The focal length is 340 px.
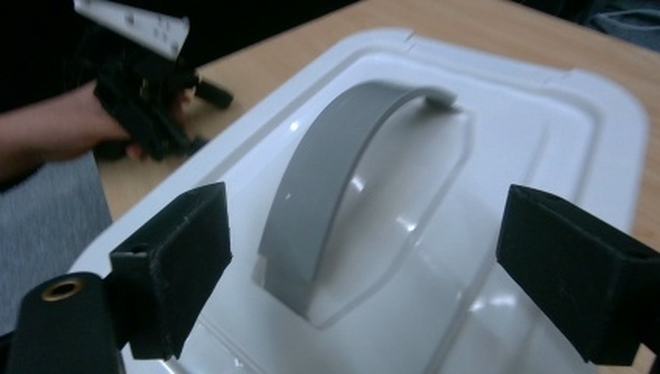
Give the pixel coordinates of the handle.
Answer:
(327, 187)

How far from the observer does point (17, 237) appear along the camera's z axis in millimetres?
1072

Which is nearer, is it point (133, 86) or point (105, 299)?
point (105, 299)

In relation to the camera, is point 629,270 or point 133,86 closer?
point 629,270

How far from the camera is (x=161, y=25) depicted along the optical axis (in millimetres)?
280

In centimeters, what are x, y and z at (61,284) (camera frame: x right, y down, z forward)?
(-4.8, 1.8, 6.0)

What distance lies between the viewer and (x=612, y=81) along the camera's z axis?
0.37 metres

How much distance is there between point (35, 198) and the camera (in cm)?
117.1

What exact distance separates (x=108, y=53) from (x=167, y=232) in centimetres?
28.2

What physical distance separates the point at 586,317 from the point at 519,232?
26 mm

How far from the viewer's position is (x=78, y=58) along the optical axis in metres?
0.29

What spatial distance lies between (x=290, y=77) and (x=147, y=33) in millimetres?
180

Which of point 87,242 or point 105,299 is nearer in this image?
point 105,299

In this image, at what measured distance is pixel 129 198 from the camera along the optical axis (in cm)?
31.6

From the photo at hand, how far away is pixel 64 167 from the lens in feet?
4.14

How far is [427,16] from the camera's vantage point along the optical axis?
488 millimetres

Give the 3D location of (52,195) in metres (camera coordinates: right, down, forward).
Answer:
(-0.971, 0.032, 1.175)

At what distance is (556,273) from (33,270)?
4.330 feet
